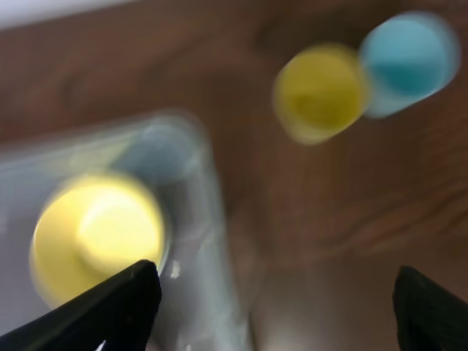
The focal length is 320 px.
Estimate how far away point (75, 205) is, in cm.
28.4
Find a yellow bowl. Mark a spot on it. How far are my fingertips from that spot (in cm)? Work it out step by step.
Where the fingertips would meet: at (271, 290), depth ≈ 9.5 cm
Yellow bowl: at (100, 225), depth ≈ 29.0 cm
Forward = object depth - fingertip depth = 29.0 - 9.5 = 19.5 cm
Right of the fingertips ≈ -15.8 cm
Down from the fingertips ≈ 1.3 cm
Distance = sqrt(forward^2 + right^2 + down^2) = sqrt(19.5^2 + (-15.8)^2 + 1.3^2) = 25.1 cm
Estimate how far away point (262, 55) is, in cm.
36.6
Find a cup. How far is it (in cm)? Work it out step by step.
Pixel: (409, 52)
Edge pixels: (385, 22), (422, 97)
Span in pixels = sqrt((422 - 385)^2 + (97 - 22)^2) = 84 px
Physical span ≈ 7.5 cm
Depth = focal length * physical span / span in pixels = 320 * 7.5 / 84 = 28.6 cm
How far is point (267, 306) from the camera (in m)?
0.34
